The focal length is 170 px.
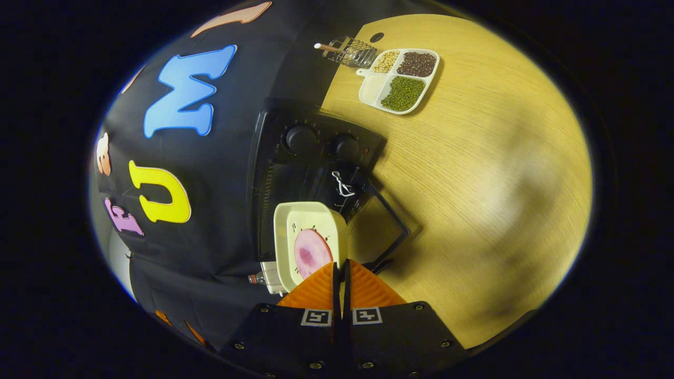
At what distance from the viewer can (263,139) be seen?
17.2cm

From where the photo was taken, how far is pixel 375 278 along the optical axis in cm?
10.4

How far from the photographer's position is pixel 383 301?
7.7 cm

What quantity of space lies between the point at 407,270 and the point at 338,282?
16.9 cm

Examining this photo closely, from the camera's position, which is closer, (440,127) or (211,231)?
(440,127)

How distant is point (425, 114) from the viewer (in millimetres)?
188

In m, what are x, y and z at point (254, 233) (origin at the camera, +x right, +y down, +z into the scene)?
(-0.156, 0.085, 0.279)

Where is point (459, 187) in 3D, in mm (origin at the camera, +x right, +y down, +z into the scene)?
(140, -8, 158)

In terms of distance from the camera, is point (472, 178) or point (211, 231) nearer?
point (472, 178)

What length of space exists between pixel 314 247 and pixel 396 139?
0.690 ft

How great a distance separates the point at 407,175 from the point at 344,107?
0.834 feet

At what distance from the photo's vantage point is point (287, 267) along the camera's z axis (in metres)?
0.23

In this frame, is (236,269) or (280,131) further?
(236,269)

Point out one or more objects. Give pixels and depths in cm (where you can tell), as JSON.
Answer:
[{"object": "plate", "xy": [307, 245]}, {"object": "oven", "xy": [310, 173], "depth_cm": 24.6}]

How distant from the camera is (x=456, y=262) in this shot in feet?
0.51

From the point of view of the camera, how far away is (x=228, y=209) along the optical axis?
1.858 ft

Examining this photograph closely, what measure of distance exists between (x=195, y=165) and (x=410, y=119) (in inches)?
24.24

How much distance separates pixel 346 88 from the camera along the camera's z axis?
1.137 feet
